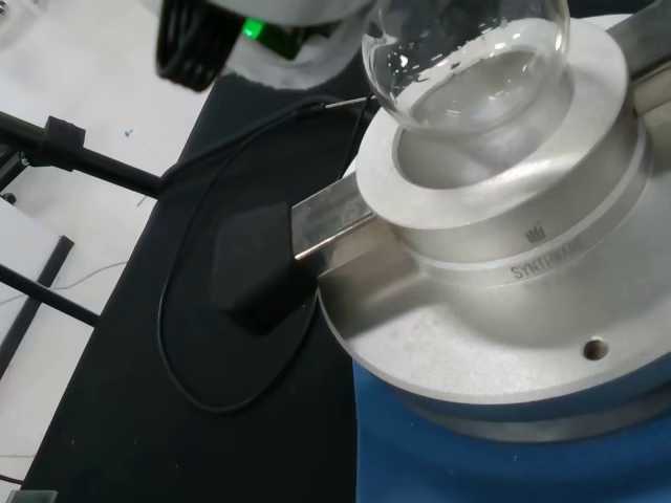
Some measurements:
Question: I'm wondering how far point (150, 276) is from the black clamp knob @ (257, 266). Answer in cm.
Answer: 29.7 centimeters

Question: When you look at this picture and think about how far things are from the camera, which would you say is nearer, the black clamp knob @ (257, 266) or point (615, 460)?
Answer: The closer one is point (615, 460).

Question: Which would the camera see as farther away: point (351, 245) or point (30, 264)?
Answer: Point (30, 264), I'd say.

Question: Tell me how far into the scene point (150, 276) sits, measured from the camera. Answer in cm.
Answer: 47.4 centimeters.

